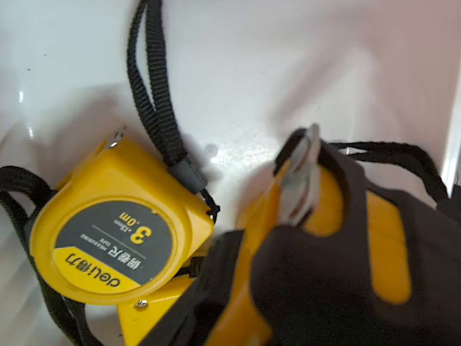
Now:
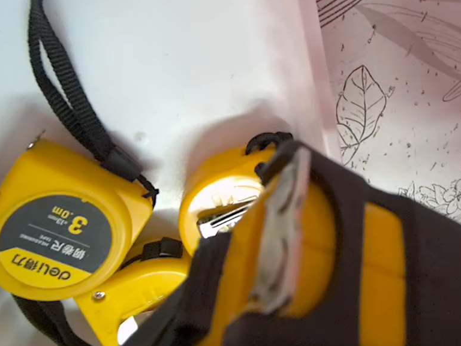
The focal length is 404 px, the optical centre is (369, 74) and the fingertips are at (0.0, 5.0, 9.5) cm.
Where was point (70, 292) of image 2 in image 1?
[115, 299]
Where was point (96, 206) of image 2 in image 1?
[163, 219]
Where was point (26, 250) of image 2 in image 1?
[82, 251]
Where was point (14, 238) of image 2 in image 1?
[74, 237]
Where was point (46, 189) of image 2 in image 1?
[118, 193]
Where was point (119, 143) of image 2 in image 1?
[190, 150]
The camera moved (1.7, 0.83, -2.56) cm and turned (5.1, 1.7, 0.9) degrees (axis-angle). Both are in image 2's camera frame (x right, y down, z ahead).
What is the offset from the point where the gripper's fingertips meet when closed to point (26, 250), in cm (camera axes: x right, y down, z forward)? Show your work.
In image 1: (82, 251)
Lens distortion: small
Corrected for the turn = (82, 251) rotated by (-5.1, -1.7, -0.9) degrees = (53, 305)
Disparity in y = 305 - 250 = 55 px
Pixels from centre = 305 - 74 = 231 px
Depth = (focal length × move down - pixels from centre × move ahead) / disparity = (404 × 0.83 - 231 × (-2.56)) / 55 = (335.32 - (-591.36)) / 55 = 926.68 / 55 = 16.8 cm
Right of the camera ≈ -14.3 cm
Down from the camera ≈ 6.9 cm
From the fingertips = (right, down, depth) - fingertips = (-14.3, 6.9, 16.8) - (0.0, 5.0, 9.5) = (-14.3, 1.9, 7.3) cm
Between the fingers? no
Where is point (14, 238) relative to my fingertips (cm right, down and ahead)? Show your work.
In image 1: (74, 237)
Lens distortion: small
Corrected for the turn = (74, 237) rotated by (-5.1, -1.7, -0.9) degrees = (45, 290)
Disparity in y = 290 - 238 = 52 px
Pixels from centre = 290 - 74 = 216 px
Depth = (focal length × move down - pixels from centre × move ahead) / disparity = (404 × 0.83 - 216 × (-2.56)) / 52 = (335.32 - (-552.96)) / 52 = 888.28 / 52 = 17.1 cm
Right of the camera ≈ -15.0 cm
Down from the camera ≈ 6.5 cm
From the fingertips = (right, down, depth) - fingertips = (-15.0, 6.5, 17.1) - (0.0, 5.0, 9.5) = (-15.0, 1.5, 7.6) cm
Between the fingers? no
